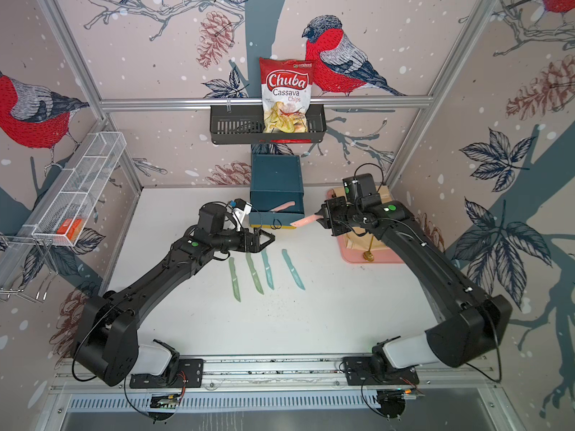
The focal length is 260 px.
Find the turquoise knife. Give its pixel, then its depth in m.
(286, 256), 0.991 m
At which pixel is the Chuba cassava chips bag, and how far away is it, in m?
(286, 85), 0.835 m
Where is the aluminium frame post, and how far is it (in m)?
(90, 84), 0.876 m
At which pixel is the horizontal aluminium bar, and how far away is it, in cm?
(104, 100), 94.4 cm
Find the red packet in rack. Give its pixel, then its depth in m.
(69, 227), 0.649 m
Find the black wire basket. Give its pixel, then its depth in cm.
(231, 124), 95.8 cm
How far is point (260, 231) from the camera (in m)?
0.701
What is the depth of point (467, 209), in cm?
82.5
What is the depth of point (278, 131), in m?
0.881
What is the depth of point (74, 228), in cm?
67.5
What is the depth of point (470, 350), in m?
0.415
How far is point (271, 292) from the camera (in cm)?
90.3
